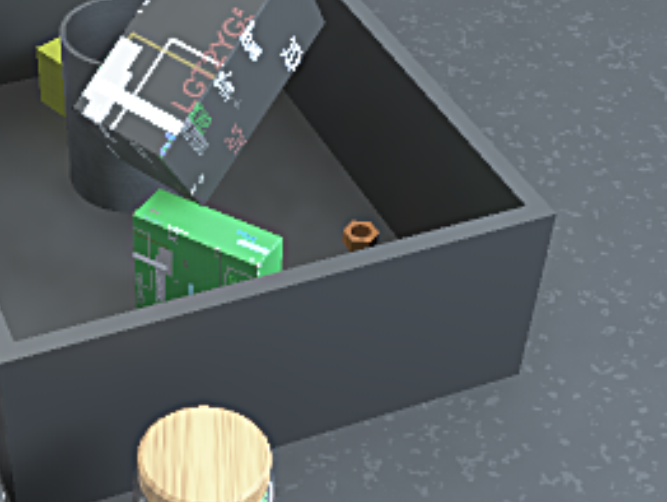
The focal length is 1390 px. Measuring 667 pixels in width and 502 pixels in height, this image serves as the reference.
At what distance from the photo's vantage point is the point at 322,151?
960 millimetres

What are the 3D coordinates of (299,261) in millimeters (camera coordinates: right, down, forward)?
(-22, 6, 873)

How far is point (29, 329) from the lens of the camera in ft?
2.656

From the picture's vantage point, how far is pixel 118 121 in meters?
0.730

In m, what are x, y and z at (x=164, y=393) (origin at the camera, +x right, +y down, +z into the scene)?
(-0.085, 0.072, 0.691)

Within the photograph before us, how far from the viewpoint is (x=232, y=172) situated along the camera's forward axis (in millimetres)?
937

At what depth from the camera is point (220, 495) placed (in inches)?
24.00

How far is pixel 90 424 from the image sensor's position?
68.1 centimetres

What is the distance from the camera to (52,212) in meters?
0.892

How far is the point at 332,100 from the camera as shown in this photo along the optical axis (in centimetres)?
93.8

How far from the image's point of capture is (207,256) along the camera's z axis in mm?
769
